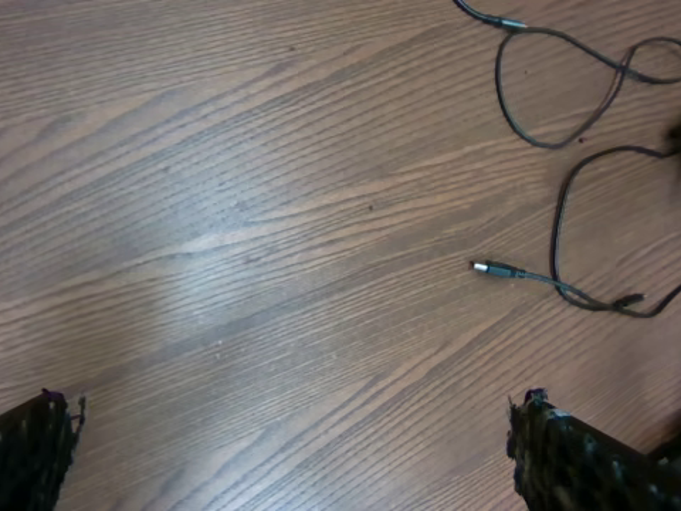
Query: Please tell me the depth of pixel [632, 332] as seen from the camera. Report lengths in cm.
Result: Approximately 51.8 cm.
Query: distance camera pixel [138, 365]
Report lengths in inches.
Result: Approximately 13.3 in.
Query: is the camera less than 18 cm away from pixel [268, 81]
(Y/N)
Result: N.
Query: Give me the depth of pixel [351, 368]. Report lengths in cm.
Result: Approximately 40.0 cm.
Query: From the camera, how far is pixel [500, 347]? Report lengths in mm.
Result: Approximately 456 mm.
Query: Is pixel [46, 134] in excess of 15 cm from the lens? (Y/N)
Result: Y.
